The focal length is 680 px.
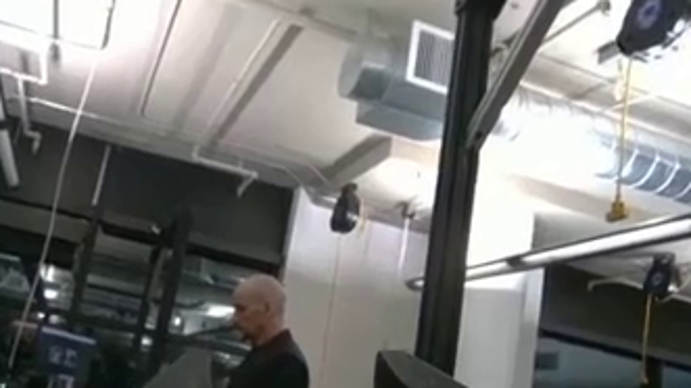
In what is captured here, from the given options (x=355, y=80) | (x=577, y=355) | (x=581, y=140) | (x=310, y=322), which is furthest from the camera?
(x=577, y=355)

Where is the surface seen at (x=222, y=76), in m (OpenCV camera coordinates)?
(-0.687, -0.645, 3.748)

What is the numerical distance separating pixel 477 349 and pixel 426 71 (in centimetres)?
237.3

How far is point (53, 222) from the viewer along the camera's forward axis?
4.499 metres

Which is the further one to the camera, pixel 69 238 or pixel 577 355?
pixel 577 355

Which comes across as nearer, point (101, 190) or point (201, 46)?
point (201, 46)

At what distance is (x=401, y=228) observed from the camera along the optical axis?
4927 mm

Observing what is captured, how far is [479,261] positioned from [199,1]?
2477mm

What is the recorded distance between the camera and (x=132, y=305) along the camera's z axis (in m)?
4.484

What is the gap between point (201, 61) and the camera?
143.39 inches

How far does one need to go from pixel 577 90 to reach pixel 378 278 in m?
1.821

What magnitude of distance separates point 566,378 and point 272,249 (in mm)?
2312

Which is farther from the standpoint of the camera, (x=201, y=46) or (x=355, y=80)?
(x=201, y=46)

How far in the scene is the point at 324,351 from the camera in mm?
4439

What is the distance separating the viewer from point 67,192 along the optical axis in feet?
15.169

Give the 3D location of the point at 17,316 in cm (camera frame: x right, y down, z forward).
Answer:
(-217.9, 80.1, 418.3)

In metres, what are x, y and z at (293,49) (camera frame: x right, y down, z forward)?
(-0.271, -0.709, 3.424)

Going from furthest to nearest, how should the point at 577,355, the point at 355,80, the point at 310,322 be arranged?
the point at 577,355 → the point at 310,322 → the point at 355,80

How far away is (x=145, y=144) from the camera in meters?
4.685

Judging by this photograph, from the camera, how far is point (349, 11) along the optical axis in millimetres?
3082

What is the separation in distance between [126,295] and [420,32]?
8.908 ft

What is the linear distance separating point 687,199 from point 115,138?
3495mm

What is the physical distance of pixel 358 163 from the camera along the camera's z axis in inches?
171.50
